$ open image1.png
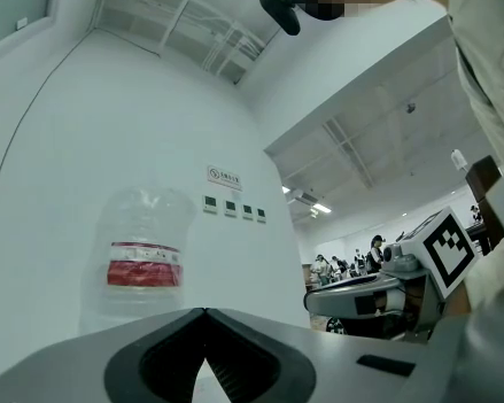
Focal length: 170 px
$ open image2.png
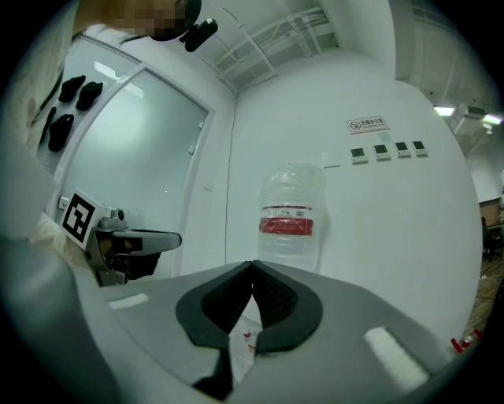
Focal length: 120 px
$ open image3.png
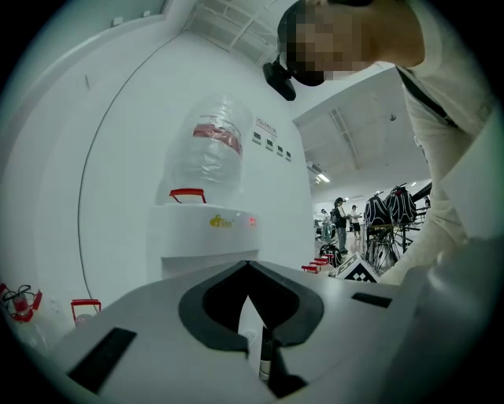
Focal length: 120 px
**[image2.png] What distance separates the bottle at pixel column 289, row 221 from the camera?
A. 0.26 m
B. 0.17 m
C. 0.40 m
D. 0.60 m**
C. 0.40 m

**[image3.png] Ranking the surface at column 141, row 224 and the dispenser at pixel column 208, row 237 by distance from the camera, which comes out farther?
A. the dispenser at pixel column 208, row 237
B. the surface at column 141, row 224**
B. the surface at column 141, row 224

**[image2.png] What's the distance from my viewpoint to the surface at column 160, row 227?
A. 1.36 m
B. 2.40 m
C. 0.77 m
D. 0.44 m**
C. 0.77 m

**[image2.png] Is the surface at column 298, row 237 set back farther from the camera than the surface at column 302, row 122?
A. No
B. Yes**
A. No

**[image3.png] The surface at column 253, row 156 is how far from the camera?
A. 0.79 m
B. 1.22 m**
A. 0.79 m

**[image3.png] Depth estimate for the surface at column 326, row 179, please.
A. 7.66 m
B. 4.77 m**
B. 4.77 m

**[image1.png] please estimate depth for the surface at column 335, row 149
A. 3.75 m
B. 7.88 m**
A. 3.75 m

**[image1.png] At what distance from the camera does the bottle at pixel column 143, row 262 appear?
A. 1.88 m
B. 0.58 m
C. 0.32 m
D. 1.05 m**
C. 0.32 m

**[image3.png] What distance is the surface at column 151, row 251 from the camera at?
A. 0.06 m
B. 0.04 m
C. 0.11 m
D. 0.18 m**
D. 0.18 m

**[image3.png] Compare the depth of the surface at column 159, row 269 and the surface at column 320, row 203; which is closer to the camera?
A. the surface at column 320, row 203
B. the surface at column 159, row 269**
B. the surface at column 159, row 269

